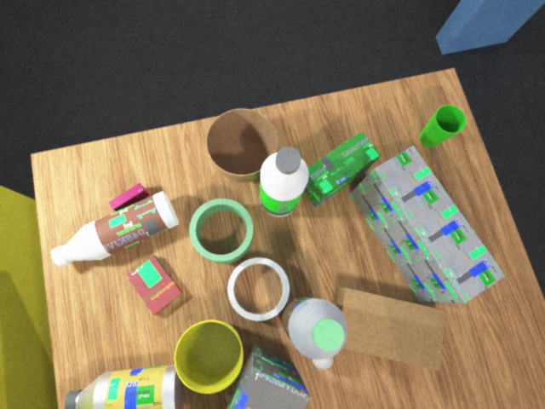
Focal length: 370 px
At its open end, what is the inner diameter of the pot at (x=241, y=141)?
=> 10 cm
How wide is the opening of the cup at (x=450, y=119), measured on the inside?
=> 5 cm
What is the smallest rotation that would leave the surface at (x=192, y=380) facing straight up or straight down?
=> 86°
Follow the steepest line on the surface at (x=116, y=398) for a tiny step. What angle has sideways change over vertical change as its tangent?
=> 79°
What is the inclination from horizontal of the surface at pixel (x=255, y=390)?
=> 0°
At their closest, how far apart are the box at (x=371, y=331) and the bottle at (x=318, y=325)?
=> 1 cm
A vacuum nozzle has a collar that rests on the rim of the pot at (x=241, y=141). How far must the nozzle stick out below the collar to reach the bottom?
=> 7 cm
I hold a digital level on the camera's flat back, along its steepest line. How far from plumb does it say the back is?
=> 77°
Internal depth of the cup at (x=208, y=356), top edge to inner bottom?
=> 7 cm
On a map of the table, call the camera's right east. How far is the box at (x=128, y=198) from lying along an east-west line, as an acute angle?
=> 36°
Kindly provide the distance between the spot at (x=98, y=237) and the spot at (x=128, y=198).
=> 7 cm
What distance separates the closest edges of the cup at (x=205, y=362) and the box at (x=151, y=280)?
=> 5 cm
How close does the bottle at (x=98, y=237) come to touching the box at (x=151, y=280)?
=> 3 cm
